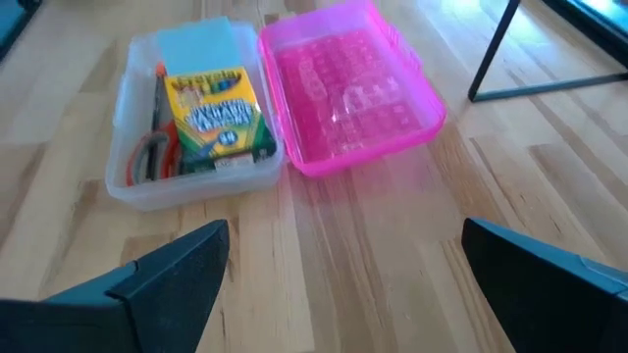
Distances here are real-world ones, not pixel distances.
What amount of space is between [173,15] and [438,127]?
40.0 cm

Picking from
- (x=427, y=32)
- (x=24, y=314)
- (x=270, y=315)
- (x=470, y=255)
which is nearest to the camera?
(x=24, y=314)

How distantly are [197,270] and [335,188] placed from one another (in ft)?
0.634

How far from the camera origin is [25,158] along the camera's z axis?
291mm

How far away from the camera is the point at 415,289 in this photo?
0.729ft

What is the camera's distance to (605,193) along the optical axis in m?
0.269

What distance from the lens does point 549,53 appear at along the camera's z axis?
390 millimetres

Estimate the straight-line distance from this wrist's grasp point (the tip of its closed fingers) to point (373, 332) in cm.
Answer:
12.9

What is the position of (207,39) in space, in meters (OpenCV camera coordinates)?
(-0.111, -0.138, 0.315)

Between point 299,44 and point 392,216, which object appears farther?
point 299,44

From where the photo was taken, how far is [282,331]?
0.676ft

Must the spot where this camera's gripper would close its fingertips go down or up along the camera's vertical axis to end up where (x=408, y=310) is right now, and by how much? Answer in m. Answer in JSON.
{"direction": "down", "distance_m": 0.071}

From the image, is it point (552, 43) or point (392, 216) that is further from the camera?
point (552, 43)

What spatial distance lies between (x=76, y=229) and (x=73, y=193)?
3.9 centimetres

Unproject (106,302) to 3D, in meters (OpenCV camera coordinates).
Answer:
(-0.038, 0.022, 0.057)

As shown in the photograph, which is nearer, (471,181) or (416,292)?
(416,292)

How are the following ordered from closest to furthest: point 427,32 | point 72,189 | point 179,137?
1. point 179,137
2. point 72,189
3. point 427,32

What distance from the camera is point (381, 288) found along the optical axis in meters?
0.222

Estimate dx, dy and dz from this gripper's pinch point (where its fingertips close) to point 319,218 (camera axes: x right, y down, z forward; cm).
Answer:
(-1.0, 1.3, 14.6)

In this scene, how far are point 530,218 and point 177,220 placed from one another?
284 mm

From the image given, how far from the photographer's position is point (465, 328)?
207mm

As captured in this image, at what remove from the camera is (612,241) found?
0.243m

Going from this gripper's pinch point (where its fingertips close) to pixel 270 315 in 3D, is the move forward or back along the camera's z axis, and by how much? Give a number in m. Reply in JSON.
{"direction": "forward", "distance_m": 0.103}

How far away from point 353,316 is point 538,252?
0.156 meters

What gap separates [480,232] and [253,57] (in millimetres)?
326

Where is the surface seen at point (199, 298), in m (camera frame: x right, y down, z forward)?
(-0.033, 0.033, 0.087)

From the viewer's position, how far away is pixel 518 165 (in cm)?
28.7
